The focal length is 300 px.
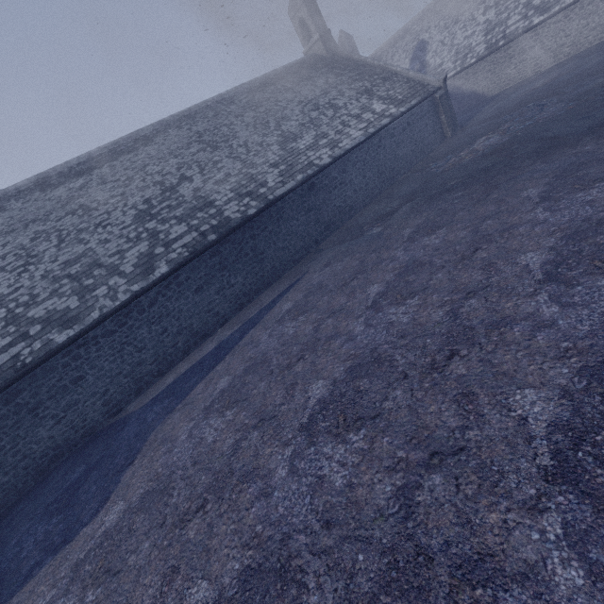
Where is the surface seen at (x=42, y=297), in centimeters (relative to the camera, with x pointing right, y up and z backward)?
(-864, 14, -1007)

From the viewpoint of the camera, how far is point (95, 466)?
26.1ft

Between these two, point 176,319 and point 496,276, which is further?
point 176,319

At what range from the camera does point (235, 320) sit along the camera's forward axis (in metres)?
11.8

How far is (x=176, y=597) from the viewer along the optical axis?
3.87 metres

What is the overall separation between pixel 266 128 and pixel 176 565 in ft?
56.5

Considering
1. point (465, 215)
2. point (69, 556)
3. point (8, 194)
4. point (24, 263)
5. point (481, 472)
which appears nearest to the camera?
point (481, 472)

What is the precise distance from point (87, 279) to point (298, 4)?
22.6 meters

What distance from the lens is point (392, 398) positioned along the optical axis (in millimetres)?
4672

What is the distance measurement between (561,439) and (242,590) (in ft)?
12.9

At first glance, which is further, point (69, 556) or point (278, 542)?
point (69, 556)

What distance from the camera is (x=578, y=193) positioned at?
6.58m

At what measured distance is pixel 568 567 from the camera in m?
2.39

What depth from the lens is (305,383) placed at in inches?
242

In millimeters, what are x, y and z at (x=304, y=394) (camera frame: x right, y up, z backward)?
(46, -1792, -5883)

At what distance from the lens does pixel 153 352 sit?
1067 cm

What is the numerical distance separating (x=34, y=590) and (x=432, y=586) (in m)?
6.96

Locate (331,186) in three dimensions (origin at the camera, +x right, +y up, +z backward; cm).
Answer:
(144, 561, -1466)

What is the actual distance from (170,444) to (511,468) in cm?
663

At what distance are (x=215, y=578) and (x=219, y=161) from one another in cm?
1479

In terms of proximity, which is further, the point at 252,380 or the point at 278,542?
the point at 252,380

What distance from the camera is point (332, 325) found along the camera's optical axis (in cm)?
751

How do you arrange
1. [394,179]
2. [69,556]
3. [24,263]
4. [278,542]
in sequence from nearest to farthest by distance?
[278,542] < [69,556] < [24,263] < [394,179]
